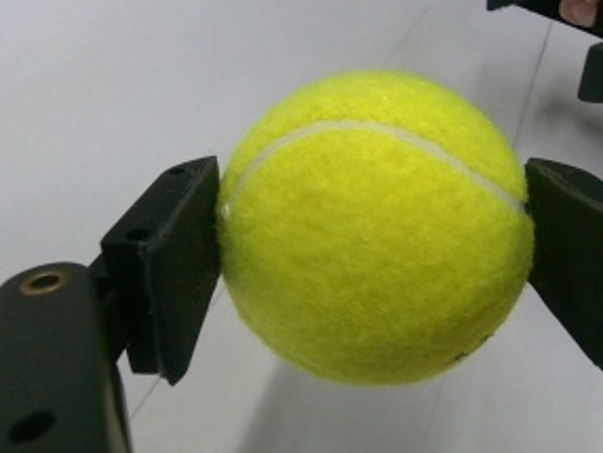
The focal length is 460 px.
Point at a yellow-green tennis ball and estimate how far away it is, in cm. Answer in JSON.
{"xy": [376, 234], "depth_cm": 6.9}
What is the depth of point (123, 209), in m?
0.192
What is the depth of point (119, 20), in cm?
26.7
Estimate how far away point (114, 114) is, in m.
0.222
